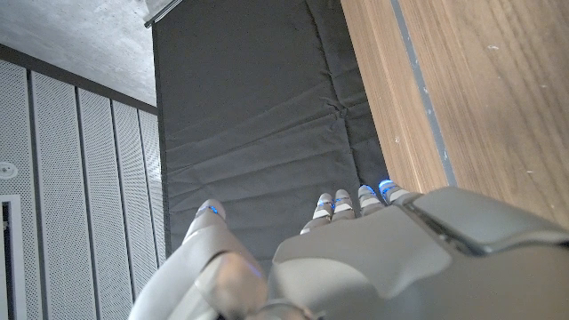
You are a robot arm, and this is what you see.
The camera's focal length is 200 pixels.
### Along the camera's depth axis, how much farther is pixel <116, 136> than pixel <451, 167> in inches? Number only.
47.5

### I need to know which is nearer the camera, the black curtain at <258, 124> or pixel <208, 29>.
black curtain at <258, 124>

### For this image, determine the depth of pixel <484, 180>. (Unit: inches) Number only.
6.8

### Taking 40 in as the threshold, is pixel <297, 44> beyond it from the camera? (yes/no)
No.

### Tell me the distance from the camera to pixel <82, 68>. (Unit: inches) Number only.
48.4

